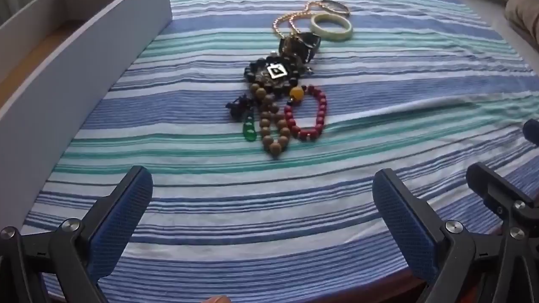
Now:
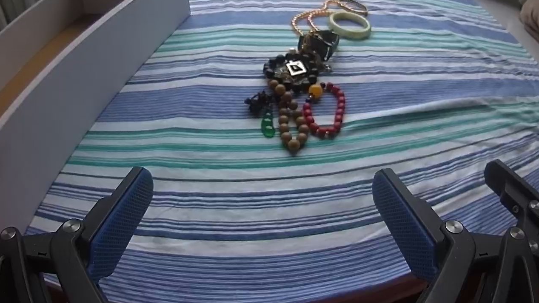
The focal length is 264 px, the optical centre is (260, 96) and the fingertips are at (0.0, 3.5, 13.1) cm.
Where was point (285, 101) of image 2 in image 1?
[266, 105]
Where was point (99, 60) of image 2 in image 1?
[82, 67]
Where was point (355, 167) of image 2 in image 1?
[338, 169]
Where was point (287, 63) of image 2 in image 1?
[268, 66]
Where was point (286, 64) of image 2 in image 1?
[266, 68]
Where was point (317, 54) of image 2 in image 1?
[298, 57]
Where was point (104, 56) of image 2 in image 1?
[87, 63]
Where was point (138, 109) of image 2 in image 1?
[121, 115]
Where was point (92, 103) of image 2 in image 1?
[76, 110]
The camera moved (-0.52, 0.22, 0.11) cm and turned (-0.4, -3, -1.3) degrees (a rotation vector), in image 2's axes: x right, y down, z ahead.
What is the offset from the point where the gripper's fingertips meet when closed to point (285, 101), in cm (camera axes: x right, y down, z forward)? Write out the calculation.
Same point in image 1: (266, 105)
Lens distortion: small
Without the rotation = (266, 105) rotated by (0.4, 3, 1.3) degrees = (280, 103)
Disparity in x = 280 - 285 = -5 px, too small to triangulate
Estimated depth ≈ 29.8 cm
Right of the camera = (x - centre x) · depth / focal length = (285 - 260) · 29.8 / 264 = 2.8 cm
Down from the camera = (y - centre y) · depth / focal length = (101 - 96) · 29.8 / 264 = 0.6 cm
From the fingertips = (right, down, depth) - fingertips = (2.8, 0.6, 29.8) - (0.0, 3.5, 13.1) = (2.8, -2.9, 16.7) cm
Between the fingers? no
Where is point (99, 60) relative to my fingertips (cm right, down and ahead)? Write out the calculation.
Same point in image 1: (82, 67)
Lens distortion: too large to triangulate
Estimated depth ≈ 27.2 cm
Right of the camera ≈ -19.3 cm
Down from the camera ≈ -4.3 cm
From the fingertips = (right, down, depth) - fingertips = (-19.3, -4.3, 27.2) - (0.0, 3.5, 13.1) = (-19.3, -7.8, 14.1) cm
Between the fingers? no
